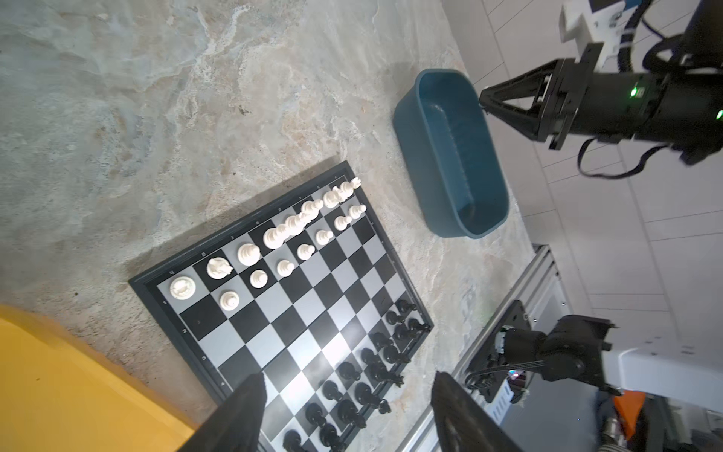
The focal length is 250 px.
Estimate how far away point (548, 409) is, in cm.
52.4
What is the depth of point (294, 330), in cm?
26.0
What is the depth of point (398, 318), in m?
0.313
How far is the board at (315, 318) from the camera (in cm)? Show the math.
Real size ≈ 25.1 cm
Edge pixels: (201, 382), (404, 270)
Size in the image = √((404 − 201)² + (382 − 270)²) = 232 px
Depth = focal length × real size ÷ size in the image = 250 × 25.1 ÷ 232 = 27.0 cm
